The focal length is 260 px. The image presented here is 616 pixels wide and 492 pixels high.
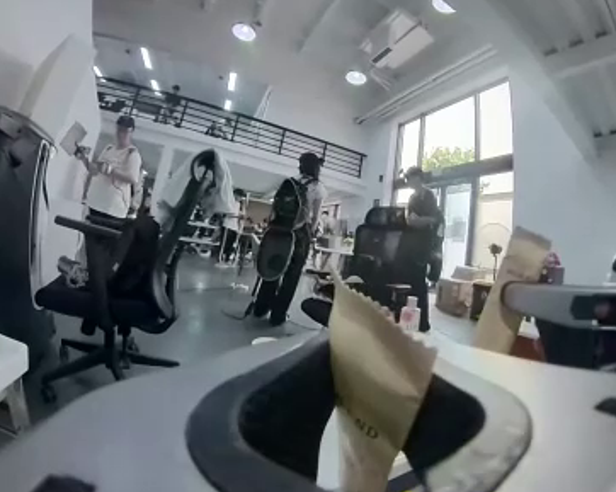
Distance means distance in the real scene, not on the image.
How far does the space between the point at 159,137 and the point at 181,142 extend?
0.490 m

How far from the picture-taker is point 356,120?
625.6 centimetres

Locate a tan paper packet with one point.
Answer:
[375,395]

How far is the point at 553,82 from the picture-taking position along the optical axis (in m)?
1.216

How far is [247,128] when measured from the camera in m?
5.664

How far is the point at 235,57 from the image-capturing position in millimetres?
5180

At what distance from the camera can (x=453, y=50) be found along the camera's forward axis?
3.695m

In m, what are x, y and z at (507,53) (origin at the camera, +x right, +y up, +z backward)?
(1.394, 1.333, -1.146)

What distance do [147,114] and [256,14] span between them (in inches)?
135.86

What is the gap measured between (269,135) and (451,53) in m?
4.526

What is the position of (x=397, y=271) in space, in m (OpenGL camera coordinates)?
(0.601, -0.186, -1.685)

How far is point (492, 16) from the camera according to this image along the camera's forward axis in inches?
35.84

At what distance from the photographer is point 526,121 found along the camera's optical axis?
2.769 metres

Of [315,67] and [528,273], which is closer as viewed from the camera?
[528,273]

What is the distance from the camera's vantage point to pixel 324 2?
153.65 inches

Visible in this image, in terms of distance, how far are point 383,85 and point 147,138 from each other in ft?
18.003

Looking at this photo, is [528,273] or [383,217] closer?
[528,273]
